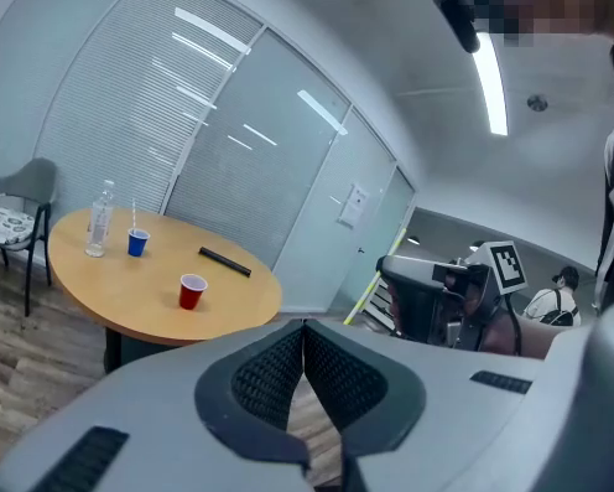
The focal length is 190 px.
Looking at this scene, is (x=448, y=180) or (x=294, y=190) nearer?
(x=294, y=190)

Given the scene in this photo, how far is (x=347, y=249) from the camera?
237.2 centimetres

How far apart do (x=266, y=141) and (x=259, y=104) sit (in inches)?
11.93

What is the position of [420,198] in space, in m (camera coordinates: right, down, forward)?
(1.981, -0.783, 2.912)

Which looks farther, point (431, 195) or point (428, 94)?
point (431, 195)

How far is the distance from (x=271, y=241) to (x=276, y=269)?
326mm

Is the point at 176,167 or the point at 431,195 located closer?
the point at 176,167

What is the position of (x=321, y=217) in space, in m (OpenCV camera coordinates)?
(0.150, -0.298, 1.934)

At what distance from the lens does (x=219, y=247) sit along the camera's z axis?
3.385 ft

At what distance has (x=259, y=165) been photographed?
138.5 centimetres

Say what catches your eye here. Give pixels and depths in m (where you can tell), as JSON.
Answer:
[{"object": "blue cup", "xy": [138, 241], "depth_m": 0.498}, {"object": "black remote", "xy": [224, 262], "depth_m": 0.831}, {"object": "red cup", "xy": [191, 291], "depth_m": 0.438}, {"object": "clear bottle", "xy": [99, 218]}, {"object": "round wooden table", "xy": [141, 305], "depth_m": 0.368}]

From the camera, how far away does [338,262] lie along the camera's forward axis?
2.370m

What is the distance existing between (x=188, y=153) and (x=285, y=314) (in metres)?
1.909

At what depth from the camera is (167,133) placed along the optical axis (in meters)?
0.942

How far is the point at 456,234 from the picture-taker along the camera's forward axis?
4622mm

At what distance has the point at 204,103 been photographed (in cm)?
98.3

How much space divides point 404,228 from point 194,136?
317.6 cm

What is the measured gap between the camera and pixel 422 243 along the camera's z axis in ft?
17.618
